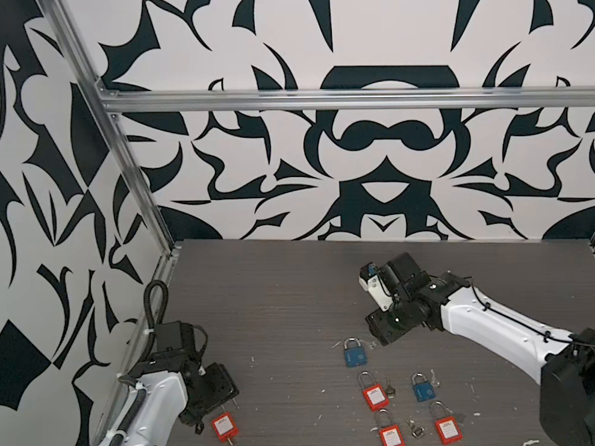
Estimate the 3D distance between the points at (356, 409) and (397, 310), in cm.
25.8
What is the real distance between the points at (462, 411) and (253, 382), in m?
0.455
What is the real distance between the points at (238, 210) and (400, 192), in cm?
43.0
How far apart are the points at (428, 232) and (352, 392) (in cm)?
53.0
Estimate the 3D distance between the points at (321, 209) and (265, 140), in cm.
23.2
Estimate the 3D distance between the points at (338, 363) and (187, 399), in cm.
42.8
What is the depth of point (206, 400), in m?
0.778
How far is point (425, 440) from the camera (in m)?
0.897
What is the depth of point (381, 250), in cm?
127.3
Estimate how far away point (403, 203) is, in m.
1.189
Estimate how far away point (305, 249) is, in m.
1.268
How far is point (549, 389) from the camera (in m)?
0.526
